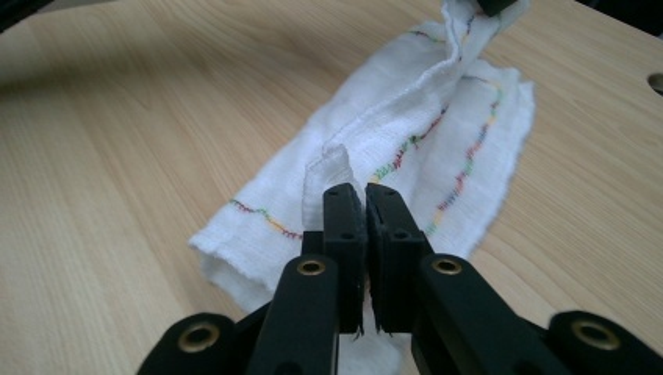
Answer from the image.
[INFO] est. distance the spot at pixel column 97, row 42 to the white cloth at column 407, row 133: 10.8 in
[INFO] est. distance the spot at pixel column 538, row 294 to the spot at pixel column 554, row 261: 1.0 in
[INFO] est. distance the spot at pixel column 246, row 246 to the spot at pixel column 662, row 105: 14.4 in
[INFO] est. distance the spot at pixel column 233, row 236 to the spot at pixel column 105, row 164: 4.2 in
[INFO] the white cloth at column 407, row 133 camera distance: 7.8 in
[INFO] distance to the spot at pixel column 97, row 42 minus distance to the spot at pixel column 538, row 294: 4.1 in
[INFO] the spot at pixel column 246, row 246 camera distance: 6.7 in
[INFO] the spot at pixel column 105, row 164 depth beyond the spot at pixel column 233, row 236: 1.5 in
